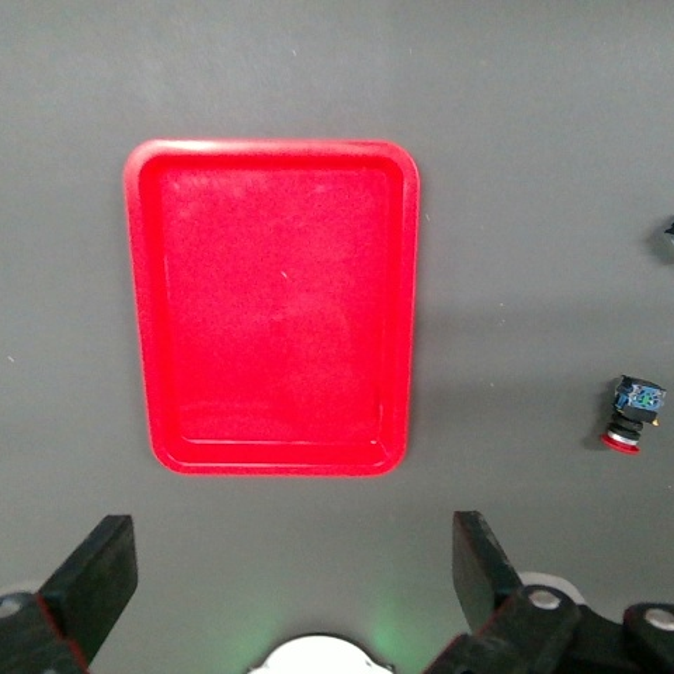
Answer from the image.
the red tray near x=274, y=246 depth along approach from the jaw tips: 0.378 m
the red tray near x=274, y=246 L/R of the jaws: left
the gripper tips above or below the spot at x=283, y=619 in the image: above
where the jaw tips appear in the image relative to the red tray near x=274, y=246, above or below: below
